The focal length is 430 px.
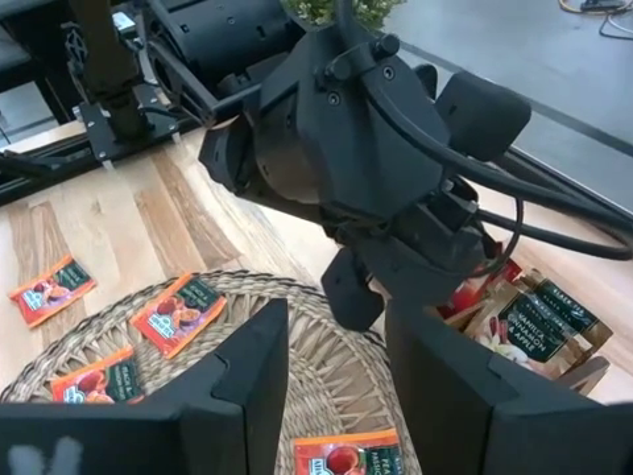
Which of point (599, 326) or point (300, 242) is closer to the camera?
point (599, 326)

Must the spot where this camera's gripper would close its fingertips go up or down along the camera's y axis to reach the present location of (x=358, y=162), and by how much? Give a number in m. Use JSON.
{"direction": "up", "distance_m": 0.047}

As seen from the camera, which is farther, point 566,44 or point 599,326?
point 566,44

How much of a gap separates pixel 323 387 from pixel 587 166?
184.3 cm

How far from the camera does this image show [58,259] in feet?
1.588

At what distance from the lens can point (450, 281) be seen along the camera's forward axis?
22.1 cm

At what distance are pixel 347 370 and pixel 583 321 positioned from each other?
173 mm

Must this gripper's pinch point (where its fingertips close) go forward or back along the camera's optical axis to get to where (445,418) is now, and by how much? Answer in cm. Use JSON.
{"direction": "back", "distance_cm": 3.5}

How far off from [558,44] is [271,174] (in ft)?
9.645

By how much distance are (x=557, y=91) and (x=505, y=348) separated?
2.309 meters

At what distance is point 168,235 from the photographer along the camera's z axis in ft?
1.624

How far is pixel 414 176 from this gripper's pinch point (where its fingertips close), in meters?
0.085

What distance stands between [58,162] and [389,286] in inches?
21.81

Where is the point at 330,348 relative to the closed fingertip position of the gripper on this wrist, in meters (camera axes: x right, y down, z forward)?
(0.006, 0.076, 0.260)

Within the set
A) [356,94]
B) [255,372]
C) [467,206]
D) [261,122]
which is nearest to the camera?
[255,372]

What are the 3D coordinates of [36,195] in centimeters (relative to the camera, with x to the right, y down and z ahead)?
(-39.1, -5.8, 57.9)

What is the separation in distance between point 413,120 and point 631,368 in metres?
0.299

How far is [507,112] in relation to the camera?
0.239 metres

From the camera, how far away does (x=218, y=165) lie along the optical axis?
25.0 centimetres

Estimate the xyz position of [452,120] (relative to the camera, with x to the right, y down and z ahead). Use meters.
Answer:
(0.080, -0.069, 0.258)

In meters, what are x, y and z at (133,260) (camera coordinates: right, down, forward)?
(-0.204, 0.026, 0.470)

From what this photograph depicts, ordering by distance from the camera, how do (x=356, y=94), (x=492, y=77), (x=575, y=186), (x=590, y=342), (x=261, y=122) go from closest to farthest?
(x=356, y=94), (x=261, y=122), (x=590, y=342), (x=575, y=186), (x=492, y=77)

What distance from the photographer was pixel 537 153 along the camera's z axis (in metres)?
1.867

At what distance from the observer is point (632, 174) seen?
1713 mm

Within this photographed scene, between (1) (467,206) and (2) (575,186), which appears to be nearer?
(1) (467,206)

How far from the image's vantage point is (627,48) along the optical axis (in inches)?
94.26

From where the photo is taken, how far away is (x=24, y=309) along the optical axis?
0.433m
